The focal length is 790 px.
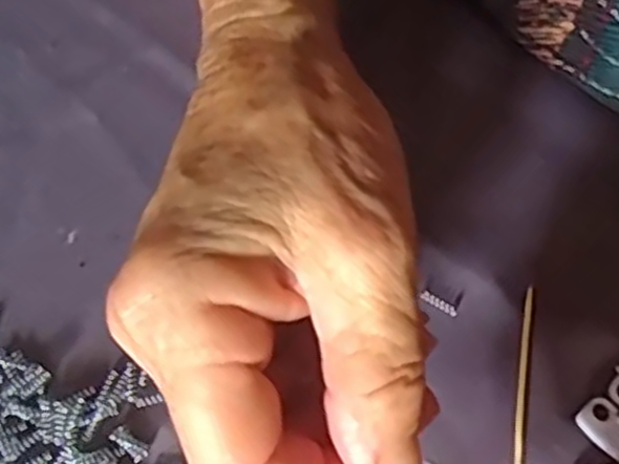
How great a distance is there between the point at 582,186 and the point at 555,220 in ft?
0.053

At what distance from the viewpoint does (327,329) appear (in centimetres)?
16.5

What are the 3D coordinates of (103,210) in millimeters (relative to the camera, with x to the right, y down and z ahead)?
(-65, -7, 244)

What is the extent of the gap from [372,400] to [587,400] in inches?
3.95

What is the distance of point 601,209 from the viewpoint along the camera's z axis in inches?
10.10

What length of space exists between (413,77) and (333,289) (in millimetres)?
129

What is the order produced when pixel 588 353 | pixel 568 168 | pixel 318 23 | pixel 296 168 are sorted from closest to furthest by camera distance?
pixel 296 168 → pixel 318 23 → pixel 588 353 → pixel 568 168

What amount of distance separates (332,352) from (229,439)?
28 millimetres

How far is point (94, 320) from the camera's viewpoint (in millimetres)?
232

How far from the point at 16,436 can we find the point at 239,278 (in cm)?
10.4

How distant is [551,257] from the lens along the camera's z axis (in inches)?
9.77

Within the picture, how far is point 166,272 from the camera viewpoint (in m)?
0.152

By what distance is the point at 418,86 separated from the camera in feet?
0.877

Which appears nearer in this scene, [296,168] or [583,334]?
[296,168]

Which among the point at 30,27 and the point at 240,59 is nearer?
the point at 240,59

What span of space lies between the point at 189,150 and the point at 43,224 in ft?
0.307

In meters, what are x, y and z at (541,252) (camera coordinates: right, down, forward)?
(0.071, 0.006, 0.249)

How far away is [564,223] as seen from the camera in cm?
25.4

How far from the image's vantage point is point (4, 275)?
235 millimetres

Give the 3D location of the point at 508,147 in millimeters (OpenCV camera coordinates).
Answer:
(65, -27, 265)

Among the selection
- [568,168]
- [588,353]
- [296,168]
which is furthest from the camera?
[568,168]

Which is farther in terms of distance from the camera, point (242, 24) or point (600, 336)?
point (600, 336)

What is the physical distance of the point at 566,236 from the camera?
25.2cm
